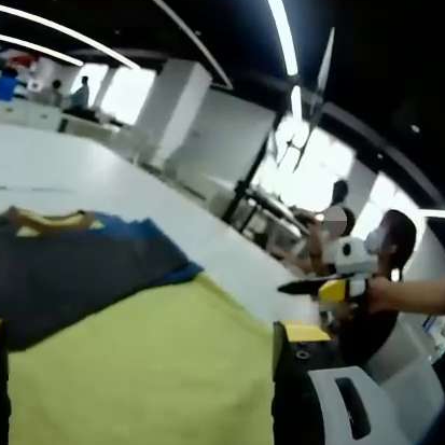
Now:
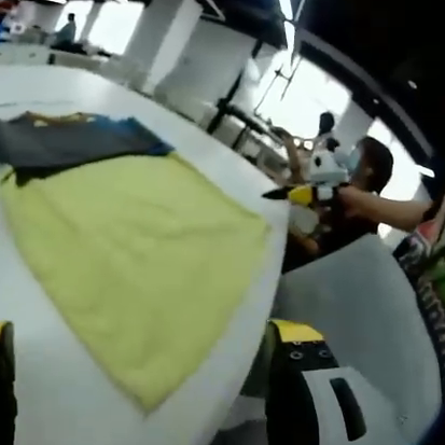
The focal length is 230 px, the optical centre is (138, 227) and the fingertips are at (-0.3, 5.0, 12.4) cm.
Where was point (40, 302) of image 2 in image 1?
out of view
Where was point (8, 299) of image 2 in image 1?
out of view
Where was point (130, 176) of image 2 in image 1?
[148, 328]
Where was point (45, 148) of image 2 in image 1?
[29, 283]
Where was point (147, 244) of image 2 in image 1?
out of view
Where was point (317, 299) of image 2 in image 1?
out of view
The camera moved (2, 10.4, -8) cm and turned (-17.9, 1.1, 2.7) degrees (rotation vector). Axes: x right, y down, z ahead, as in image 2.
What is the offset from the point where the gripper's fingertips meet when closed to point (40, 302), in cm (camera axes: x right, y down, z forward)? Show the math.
Match in image 1: out of view, so can't triangulate
Depth ~ 14.5 cm
Right of the camera ~ -6.9 cm
Down from the camera ~ 5.2 cm
From the fingertips = (right, down, depth) - fingertips = (-6.9, 5.2, 14.5) - (-0.3, 5.0, 12.4) = (-6.6, 0.2, 2.1) cm
Between the fingers? no
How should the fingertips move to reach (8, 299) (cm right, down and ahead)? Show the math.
Match in image 1: out of view, so can't triangulate
Depth ~ 13.5 cm
Right of the camera ~ -9.1 cm
Down from the camera ~ 4.9 cm
From the fingertips = (right, down, depth) - fingertips = (-9.1, 4.9, 13.5) - (-0.3, 5.0, 12.4) = (-8.8, -0.1, 1.1) cm
Between the fingers? no
